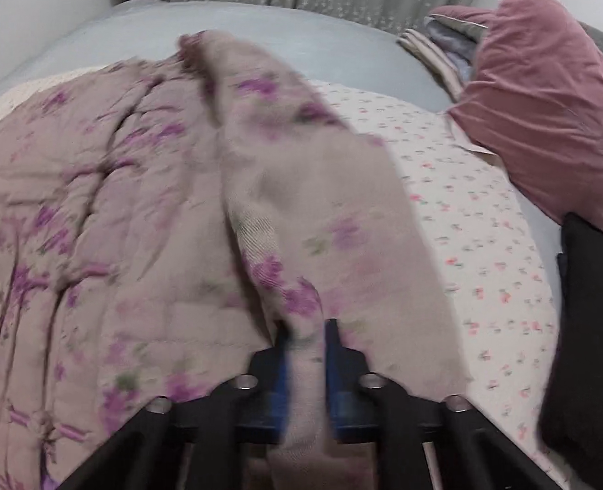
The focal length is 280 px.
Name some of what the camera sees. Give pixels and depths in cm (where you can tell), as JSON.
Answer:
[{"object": "pink pillow", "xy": [554, 117]}, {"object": "grey cover", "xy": [262, 31], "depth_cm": 61.2}]

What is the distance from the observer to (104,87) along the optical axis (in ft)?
0.852

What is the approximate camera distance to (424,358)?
0.124 metres

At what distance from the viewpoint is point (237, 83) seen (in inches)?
7.83

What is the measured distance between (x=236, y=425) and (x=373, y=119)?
0.429 m

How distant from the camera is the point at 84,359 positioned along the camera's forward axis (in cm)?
12.2

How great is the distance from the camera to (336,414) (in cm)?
7.0

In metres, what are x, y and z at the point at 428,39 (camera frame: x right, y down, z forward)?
(0.451, -0.752, 0.742)

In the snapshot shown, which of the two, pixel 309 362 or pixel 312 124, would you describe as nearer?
pixel 309 362

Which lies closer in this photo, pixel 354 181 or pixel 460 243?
pixel 354 181

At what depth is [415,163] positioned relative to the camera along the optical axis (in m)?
0.349

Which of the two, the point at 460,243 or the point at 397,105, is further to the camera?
the point at 397,105

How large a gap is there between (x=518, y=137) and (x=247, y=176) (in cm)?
45.5

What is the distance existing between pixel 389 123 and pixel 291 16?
81.9 centimetres

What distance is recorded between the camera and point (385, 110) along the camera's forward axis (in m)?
0.423

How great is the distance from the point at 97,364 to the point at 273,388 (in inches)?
4.58

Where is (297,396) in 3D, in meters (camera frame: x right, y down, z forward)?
(-0.002, 0.059, 0.099)

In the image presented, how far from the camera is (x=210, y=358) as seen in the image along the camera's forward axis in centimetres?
12.7
